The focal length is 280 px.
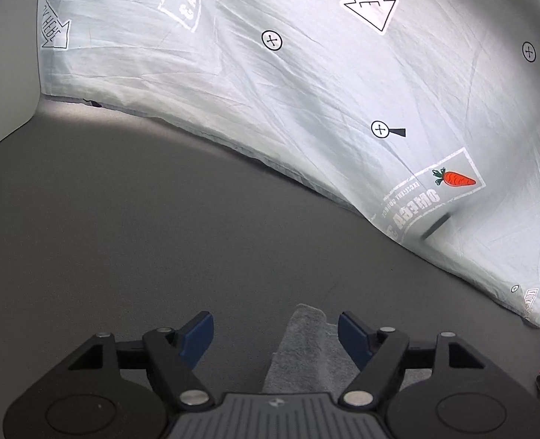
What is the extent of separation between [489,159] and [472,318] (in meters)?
0.314

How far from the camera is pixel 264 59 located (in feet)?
1.088

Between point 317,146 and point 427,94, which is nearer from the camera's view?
point 427,94

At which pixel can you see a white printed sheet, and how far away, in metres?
(351, 91), 0.337 metres

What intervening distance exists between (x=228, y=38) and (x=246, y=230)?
261 mm

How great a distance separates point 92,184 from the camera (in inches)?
11.45

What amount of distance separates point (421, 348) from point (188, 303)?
0.213 metres

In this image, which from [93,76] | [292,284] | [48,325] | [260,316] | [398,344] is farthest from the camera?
[93,76]

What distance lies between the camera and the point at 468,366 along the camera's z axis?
6.6 centimetres

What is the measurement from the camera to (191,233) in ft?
0.993

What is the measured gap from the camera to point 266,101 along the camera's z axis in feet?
1.231

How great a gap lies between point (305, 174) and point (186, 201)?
193 mm

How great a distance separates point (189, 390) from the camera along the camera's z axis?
6.0cm

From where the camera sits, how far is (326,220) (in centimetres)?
41.6

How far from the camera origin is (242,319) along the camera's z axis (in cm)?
25.7

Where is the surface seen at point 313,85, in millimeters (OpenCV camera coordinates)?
(57, -183, 345)

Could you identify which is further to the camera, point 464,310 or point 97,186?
point 464,310

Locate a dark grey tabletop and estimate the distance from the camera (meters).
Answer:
(165, 240), 0.283 meters

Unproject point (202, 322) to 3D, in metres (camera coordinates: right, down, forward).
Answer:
(-0.032, 0.047, 0.121)

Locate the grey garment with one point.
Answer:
(306, 349)
